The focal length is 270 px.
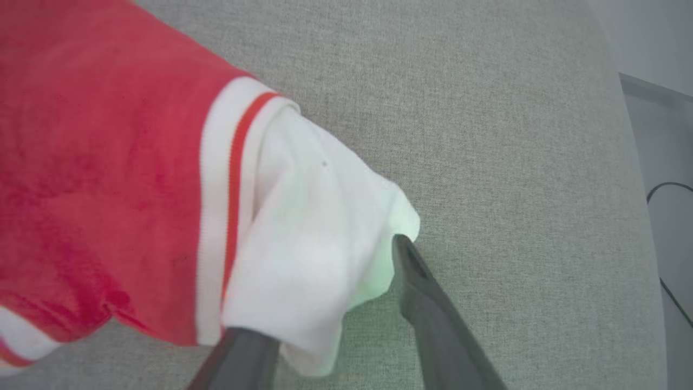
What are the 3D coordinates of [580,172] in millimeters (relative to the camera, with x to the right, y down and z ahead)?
(165, -15, 185)

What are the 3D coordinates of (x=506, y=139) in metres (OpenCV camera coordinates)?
(0.105, -0.035, 0.174)

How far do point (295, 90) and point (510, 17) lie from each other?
0.635 feet

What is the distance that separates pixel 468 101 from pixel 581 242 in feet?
0.384

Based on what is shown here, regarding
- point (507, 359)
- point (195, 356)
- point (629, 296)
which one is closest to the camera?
point (195, 356)

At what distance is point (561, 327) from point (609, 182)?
0.116 metres

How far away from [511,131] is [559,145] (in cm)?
4.2

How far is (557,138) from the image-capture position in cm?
18.7

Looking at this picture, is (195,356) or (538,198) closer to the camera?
(195,356)

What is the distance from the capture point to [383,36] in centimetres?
17.3

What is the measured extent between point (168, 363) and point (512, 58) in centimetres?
27.9

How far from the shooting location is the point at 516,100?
186 mm

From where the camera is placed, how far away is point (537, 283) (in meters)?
0.155

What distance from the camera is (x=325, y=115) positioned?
0.490 feet

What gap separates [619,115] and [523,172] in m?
0.135

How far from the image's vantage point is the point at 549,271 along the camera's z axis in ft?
0.522

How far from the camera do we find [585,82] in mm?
215

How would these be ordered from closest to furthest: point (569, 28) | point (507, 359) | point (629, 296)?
point (507, 359) → point (629, 296) → point (569, 28)

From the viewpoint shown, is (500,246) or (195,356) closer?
(195,356)

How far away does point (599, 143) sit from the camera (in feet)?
0.651

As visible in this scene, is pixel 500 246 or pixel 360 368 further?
pixel 500 246

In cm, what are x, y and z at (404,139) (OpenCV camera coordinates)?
(3.4, -3.1, 15.6)

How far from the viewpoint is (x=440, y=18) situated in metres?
0.191
